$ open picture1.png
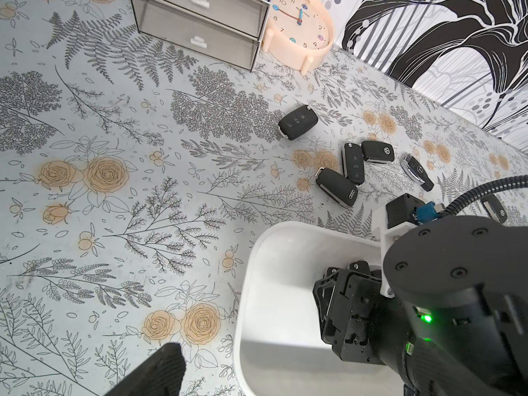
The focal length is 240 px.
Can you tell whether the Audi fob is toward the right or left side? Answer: Right.
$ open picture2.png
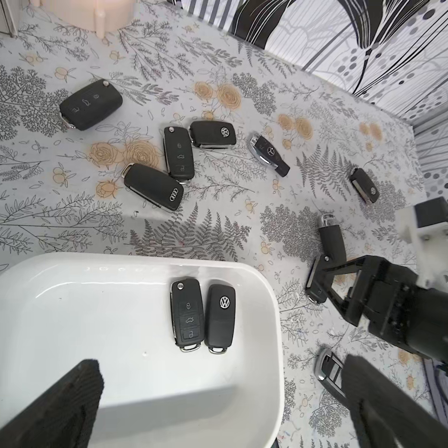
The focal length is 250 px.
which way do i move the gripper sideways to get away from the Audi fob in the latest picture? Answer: Right.
